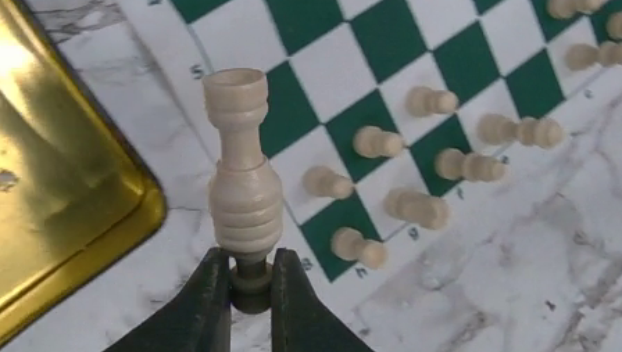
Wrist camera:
Prompt: How far back from the lens is the point at [238, 58]?
Response: Around 27.8 cm.

Prompt: For the point at [357, 161] and the point at [214, 85], which is farther from the camera?
Response: The point at [357, 161].

Prompt: i need the depth for the point at [429, 331]
Response: Around 34.9 cm.

Prompt: i need the depth for the point at [390, 198]
Response: Around 32.2 cm.

